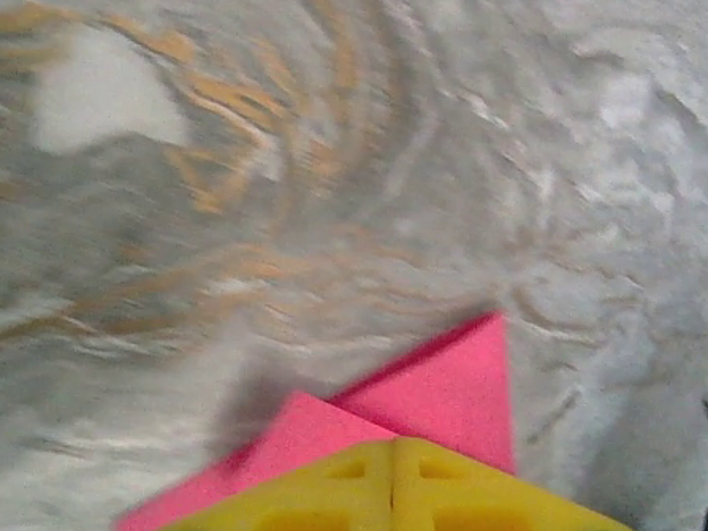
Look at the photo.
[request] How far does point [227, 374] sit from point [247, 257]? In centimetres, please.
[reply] 2.2 cm
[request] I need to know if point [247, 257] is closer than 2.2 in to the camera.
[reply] No
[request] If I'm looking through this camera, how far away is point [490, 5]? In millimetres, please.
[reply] 129 mm
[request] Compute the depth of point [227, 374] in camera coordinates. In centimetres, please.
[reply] 11.5 cm
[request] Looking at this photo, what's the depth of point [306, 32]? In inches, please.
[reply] 4.2 in
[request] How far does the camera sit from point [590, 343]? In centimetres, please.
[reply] 18.4 cm
